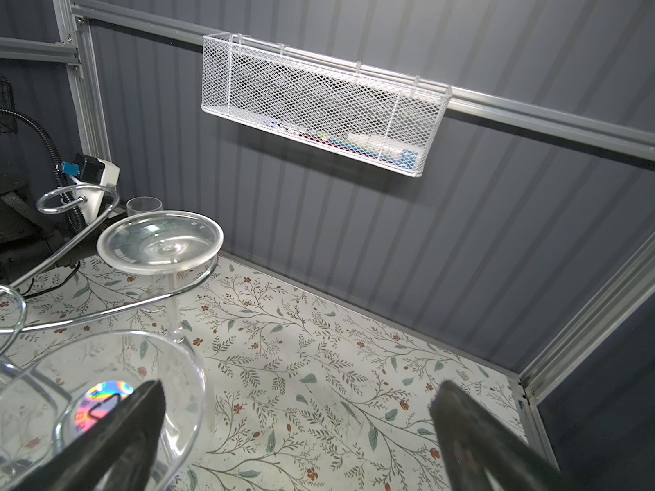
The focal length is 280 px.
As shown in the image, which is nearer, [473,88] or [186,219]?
[186,219]

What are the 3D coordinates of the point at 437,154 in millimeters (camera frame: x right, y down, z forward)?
(195, -156, 520)

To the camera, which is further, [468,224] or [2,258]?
[468,224]

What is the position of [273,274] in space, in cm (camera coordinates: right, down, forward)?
(-14.5, 7.0, 70.1)

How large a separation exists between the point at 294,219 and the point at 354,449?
0.436 metres

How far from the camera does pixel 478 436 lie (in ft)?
0.255

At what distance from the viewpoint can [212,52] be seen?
1.388 feet

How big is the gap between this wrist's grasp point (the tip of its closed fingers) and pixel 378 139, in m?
0.413

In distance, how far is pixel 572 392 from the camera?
1.895 feet

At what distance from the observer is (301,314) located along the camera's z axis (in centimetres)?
62.2

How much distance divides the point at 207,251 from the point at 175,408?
363 mm

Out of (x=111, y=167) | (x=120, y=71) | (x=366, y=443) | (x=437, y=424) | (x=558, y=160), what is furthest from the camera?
(x=120, y=71)

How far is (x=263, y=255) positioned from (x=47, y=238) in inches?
17.77

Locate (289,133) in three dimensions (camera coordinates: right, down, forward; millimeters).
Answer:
(-64, -171, 439)

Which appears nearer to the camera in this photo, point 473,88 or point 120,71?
point 473,88

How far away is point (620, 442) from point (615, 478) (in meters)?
0.048

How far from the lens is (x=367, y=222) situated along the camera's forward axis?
613 millimetres

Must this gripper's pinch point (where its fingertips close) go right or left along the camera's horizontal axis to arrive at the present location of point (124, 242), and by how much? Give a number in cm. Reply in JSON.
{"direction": "left", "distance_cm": 11.7}

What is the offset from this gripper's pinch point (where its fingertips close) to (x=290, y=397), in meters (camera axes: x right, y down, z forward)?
(-0.054, 0.192, 0.371)

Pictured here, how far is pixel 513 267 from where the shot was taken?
1.886 ft

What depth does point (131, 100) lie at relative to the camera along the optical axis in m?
0.634

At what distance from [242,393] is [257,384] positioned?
1.07 inches

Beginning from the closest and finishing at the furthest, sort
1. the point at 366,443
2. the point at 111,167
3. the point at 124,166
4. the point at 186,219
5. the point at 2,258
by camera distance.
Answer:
the point at 186,219 → the point at 2,258 → the point at 111,167 → the point at 366,443 → the point at 124,166

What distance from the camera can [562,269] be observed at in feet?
1.817

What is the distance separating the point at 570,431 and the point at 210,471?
24.58 inches

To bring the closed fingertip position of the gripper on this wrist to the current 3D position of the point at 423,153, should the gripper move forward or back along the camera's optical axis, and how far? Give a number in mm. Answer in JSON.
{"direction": "forward", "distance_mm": 323}

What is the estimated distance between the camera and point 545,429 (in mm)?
608
